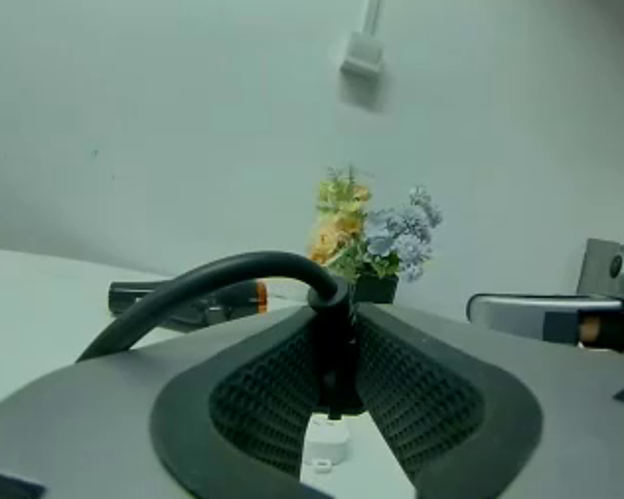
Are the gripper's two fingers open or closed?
The gripper's two fingers are open, with a gap between them.
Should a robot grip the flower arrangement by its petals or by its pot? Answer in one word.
Pot
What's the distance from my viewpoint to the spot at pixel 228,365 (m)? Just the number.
0.075
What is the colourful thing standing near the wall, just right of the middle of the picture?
It is a bunch of yellow, orange and blue flowers in a dark pot.
